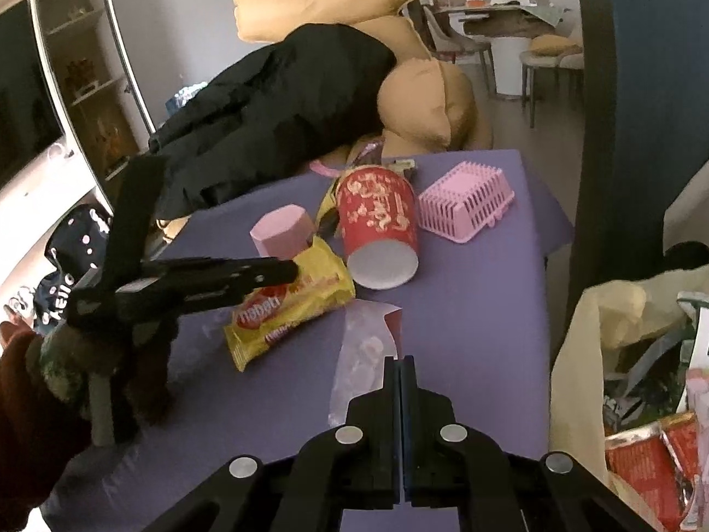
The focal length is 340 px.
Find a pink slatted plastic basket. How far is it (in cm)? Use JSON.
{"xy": [471, 197], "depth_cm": 26.6}
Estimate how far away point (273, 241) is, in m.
0.308
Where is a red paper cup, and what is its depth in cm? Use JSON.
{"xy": [374, 200], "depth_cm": 24.3}
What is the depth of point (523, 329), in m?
0.199
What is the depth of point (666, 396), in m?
0.178
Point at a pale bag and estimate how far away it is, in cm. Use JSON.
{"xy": [626, 316], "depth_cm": 19.0}
